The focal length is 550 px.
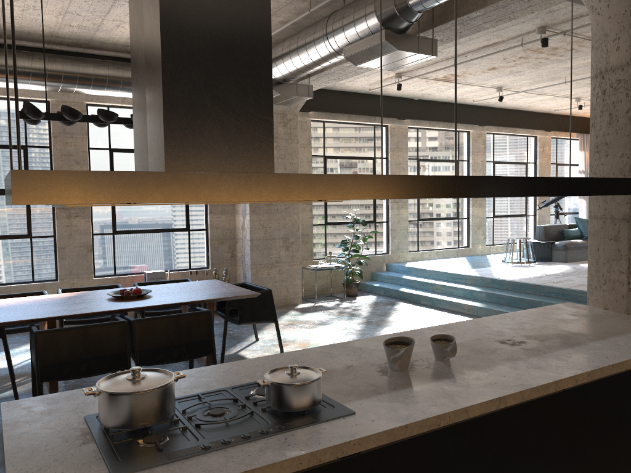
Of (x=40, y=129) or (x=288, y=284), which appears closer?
(x=40, y=129)

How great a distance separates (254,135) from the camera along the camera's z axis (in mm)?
1834

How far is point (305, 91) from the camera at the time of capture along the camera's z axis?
7.10m

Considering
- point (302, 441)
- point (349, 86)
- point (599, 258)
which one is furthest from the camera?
point (349, 86)

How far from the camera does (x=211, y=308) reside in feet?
18.3

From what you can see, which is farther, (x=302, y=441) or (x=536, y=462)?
(x=536, y=462)

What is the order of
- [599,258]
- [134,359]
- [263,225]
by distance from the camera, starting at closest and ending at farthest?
1. [599,258]
2. [134,359]
3. [263,225]

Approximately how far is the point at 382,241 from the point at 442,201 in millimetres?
1772

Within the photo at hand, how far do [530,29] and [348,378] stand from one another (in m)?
5.63

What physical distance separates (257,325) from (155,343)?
2976 millimetres

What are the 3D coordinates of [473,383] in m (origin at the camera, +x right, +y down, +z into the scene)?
(0.64, 0.59, 2.21)

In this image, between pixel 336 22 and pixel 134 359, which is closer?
pixel 134 359

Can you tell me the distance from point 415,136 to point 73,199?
1014 cm

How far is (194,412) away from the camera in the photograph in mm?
1946

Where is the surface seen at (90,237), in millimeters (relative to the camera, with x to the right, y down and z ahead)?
(-3249, 13, 7905)

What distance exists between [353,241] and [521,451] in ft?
27.2

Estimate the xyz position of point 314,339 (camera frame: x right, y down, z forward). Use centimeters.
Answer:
(-1, 127, 671)

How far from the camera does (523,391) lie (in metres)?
2.12

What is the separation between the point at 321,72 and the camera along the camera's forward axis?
6.92m

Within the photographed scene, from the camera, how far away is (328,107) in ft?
31.6

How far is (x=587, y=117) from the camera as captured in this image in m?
13.5

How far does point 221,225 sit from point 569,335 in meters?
6.70

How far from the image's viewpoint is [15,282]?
296 inches
